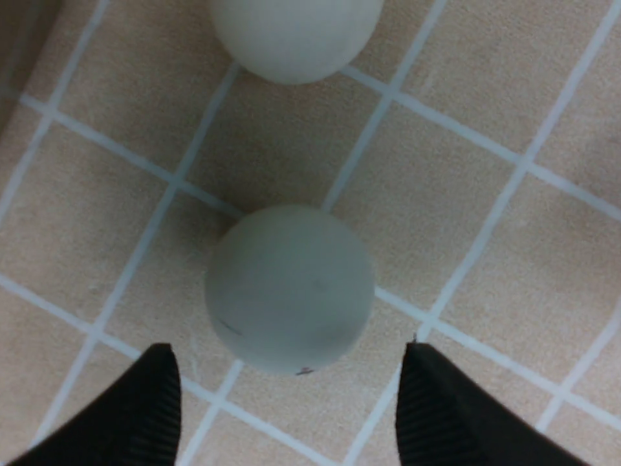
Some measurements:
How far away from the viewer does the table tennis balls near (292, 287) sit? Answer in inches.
4.9
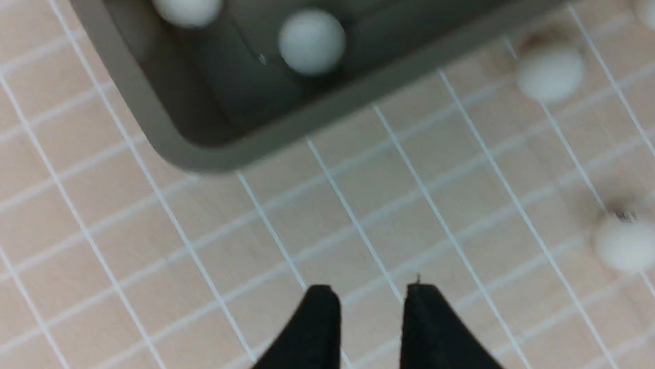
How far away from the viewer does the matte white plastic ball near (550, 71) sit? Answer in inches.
14.2
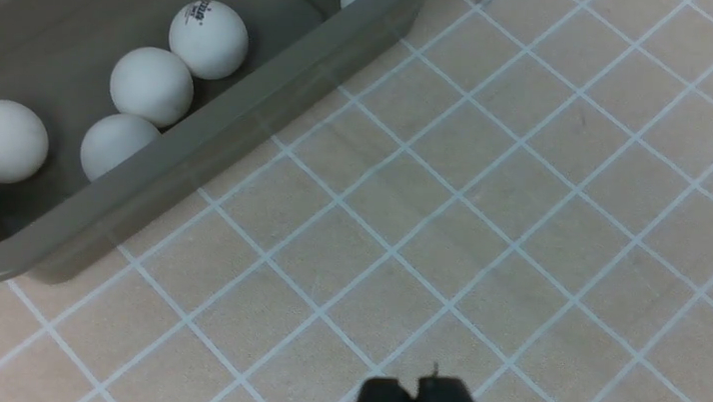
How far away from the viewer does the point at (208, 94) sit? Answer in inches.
18.9
